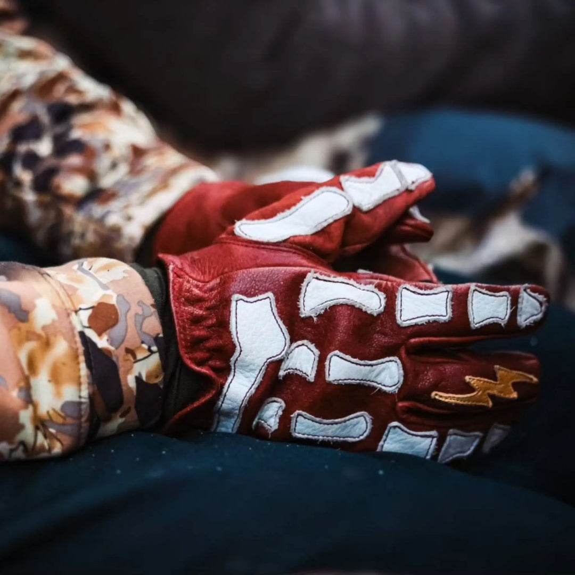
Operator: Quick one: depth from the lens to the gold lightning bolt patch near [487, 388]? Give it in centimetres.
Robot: 58.5 centimetres
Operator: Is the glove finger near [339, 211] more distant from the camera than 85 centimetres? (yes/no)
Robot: No
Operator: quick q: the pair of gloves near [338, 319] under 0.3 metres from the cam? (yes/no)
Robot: No
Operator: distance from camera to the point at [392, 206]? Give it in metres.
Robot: 0.613 metres
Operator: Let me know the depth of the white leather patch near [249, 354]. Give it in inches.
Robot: 21.8 inches
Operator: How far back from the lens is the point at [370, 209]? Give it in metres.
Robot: 0.608 metres
